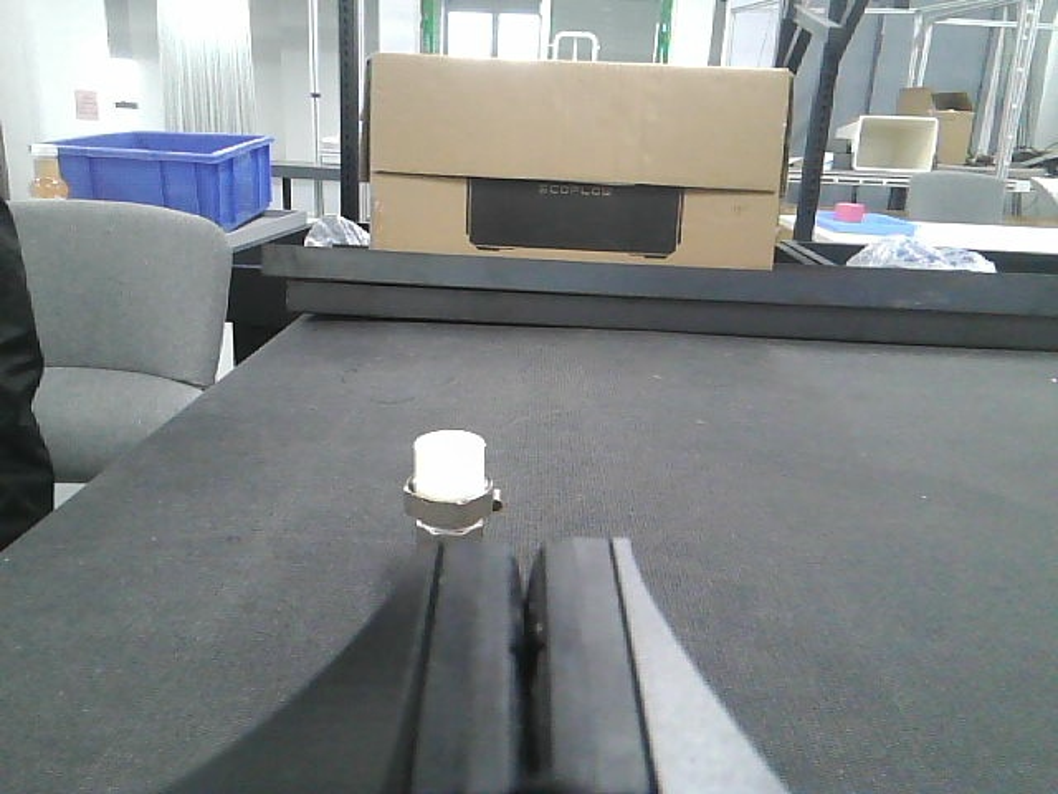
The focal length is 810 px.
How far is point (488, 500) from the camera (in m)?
0.394
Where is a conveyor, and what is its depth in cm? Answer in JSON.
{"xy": [795, 495], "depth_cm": 52.5}
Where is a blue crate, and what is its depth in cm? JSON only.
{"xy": [167, 172], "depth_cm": 142.8}
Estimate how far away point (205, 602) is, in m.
0.396
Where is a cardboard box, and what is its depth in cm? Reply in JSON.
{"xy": [577, 161], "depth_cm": 88.4}
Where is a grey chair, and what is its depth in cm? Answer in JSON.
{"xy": [114, 313], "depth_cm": 112.8}
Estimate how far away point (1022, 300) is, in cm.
89.0
